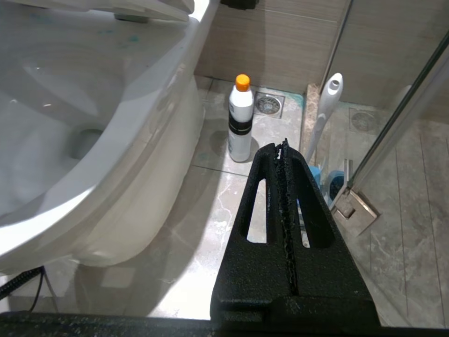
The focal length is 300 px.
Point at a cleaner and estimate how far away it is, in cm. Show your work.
Pixel: (241, 95)
Edges: (229, 117), (252, 118)
Apparent size = sqrt((252 - 229)^2 + (118 - 117)^2) = 23 px
Actual size: about 5.6 cm
Depth = focal length * actual size / apparent size = 300 * 5.6 / 23 = 73.0 cm
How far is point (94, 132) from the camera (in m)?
0.636
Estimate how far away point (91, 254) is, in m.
0.596
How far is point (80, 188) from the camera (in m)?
0.358
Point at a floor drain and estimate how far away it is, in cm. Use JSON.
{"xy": [268, 102], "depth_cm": 96.8}
